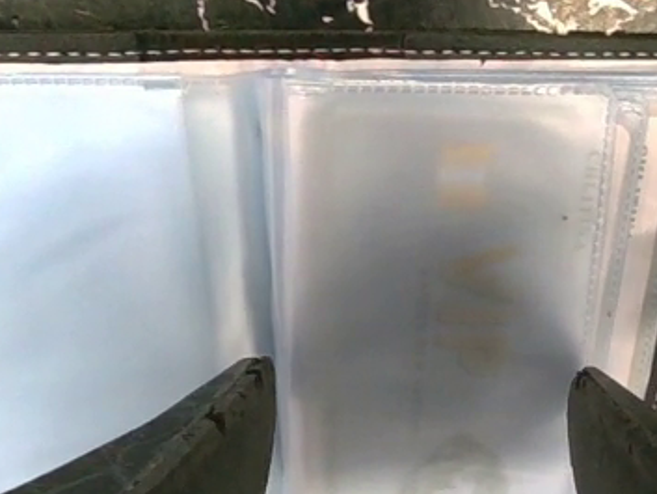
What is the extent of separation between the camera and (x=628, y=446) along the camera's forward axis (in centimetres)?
10.0

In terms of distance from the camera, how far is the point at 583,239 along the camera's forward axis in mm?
136

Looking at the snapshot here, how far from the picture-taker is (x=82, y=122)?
0.139 metres

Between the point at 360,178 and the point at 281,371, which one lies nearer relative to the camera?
the point at 360,178

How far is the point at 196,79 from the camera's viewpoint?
135 millimetres

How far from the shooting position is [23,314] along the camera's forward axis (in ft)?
0.507

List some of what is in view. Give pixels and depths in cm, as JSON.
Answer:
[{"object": "pale credit card", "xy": [438, 278], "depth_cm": 14.2}]

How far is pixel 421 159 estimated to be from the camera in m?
0.131

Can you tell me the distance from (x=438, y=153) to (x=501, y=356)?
4.2cm

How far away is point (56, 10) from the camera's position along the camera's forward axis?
137 mm

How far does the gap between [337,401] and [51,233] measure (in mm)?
60

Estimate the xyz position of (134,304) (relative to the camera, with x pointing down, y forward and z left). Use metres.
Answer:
(0.011, 0.151, 0.034)

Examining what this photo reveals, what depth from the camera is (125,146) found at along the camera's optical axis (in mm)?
139

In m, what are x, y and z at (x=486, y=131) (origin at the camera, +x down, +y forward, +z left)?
(-0.018, 0.127, -0.026)

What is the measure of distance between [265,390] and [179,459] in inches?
1.78

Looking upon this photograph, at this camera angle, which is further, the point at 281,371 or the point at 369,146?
the point at 281,371

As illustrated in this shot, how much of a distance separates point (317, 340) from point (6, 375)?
0.199ft
